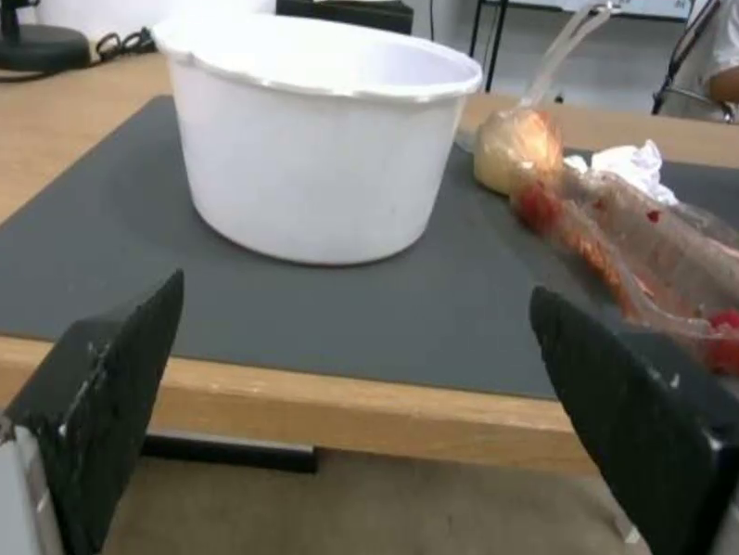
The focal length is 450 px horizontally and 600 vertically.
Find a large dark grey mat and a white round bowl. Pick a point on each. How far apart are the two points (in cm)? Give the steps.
Large dark grey mat: at (108, 251), depth ≈ 29.5 cm
White round bowl: at (316, 140), depth ≈ 25.3 cm
Offset across the image ≈ 14.4 cm
Depth offset = 29.5 − 25.3 = 4.2 cm
Straight-line distance = √(offset across the image² + depth offset²) = √(14.4² + 4.2²) = 15.0 cm
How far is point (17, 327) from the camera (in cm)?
23.8
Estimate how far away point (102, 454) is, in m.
0.084
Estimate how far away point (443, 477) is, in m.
1.213
